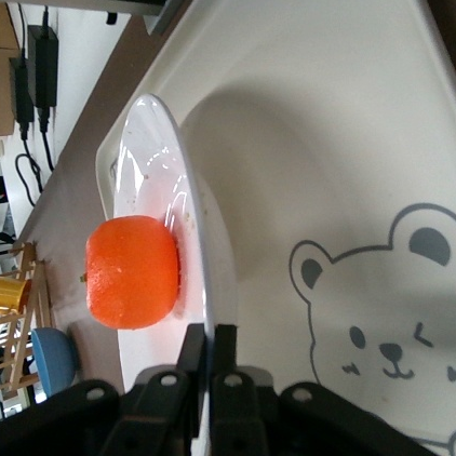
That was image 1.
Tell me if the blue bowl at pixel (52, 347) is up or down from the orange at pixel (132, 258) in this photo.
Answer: down
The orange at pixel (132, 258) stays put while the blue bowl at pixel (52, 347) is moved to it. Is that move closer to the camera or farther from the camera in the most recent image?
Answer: closer
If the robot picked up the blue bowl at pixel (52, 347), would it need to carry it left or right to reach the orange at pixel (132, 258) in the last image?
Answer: right
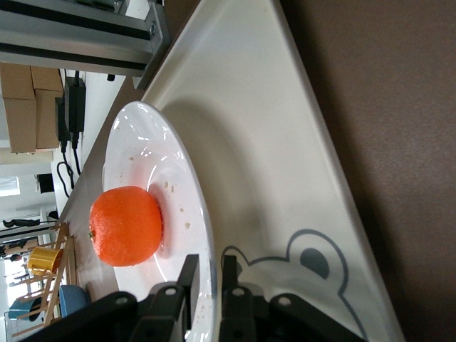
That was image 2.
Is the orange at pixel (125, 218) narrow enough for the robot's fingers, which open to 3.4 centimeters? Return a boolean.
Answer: false
